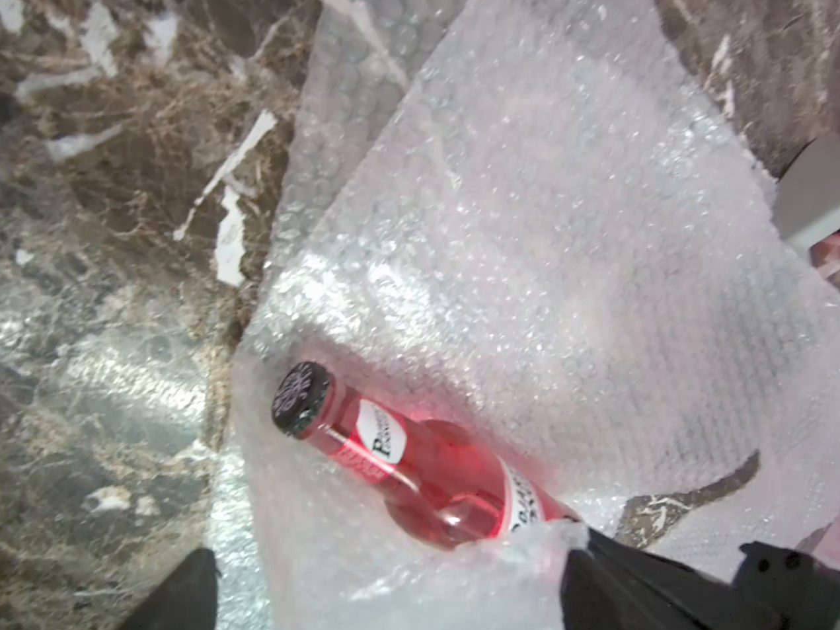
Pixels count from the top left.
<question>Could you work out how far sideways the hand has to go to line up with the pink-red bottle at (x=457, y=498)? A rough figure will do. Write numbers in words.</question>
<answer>Right thirty-one millimetres.</answer>
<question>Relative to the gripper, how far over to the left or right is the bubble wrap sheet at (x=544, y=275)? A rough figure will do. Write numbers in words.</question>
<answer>Right eighty-six millimetres.</answer>
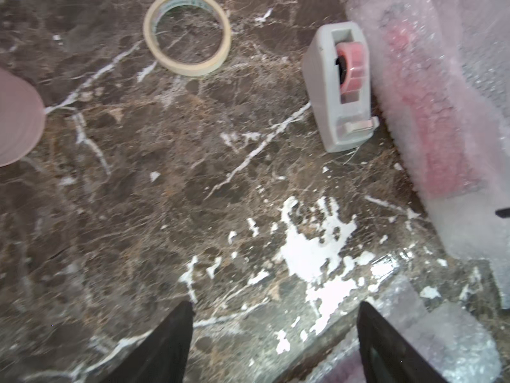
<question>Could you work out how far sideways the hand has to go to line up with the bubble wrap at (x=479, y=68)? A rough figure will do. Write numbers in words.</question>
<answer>Right two hundred eighty-nine millimetres.</answer>
